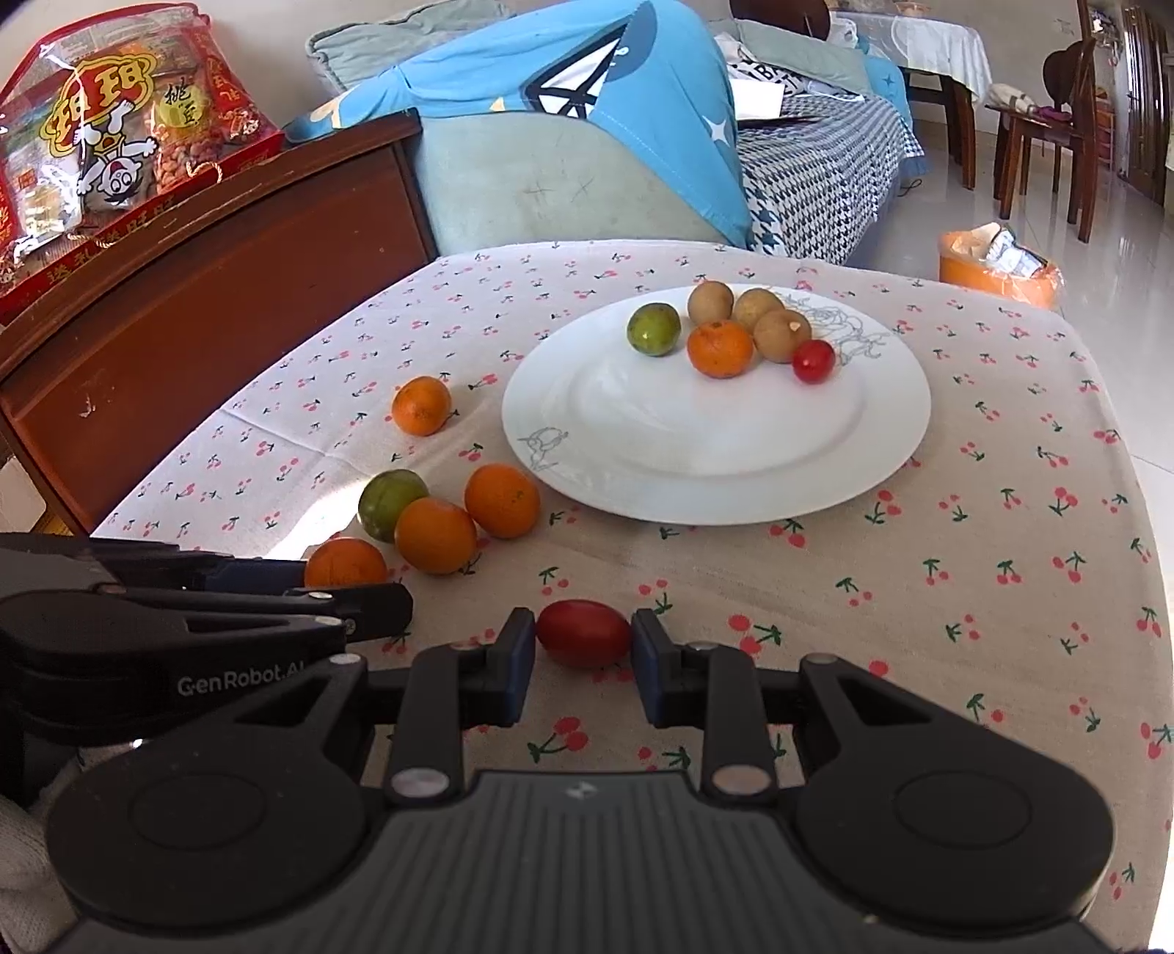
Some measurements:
Not the length, the width: how wide is the green fruit near 654,329?
a) 6.9 cm
b) 2.8 cm
c) 4.4 cm
b)
closest to cam between the red tomato near 585,634 and the white plate near 625,432?
a) the red tomato
b) the white plate
a)
If you measured from the camera, would the green fruit near 654,329 or the cherry tomato near 813,362 be closer?
a) the cherry tomato
b) the green fruit
a)
